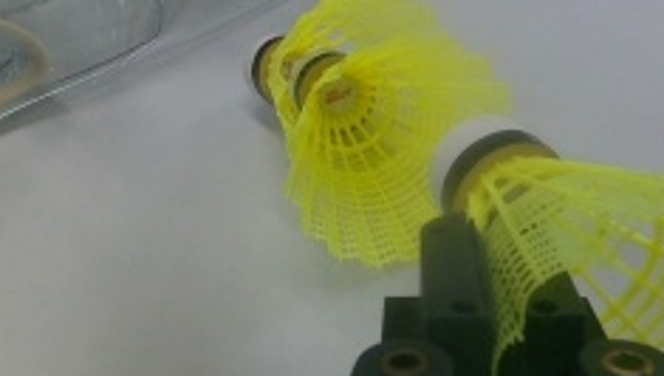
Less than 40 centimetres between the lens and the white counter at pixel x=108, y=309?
yes
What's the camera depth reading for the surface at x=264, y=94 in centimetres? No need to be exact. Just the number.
23
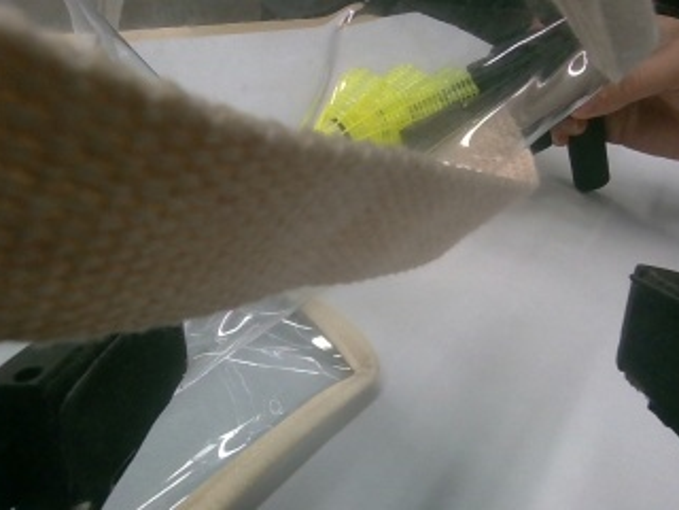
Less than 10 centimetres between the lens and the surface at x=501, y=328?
no
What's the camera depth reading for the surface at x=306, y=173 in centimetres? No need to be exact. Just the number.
4
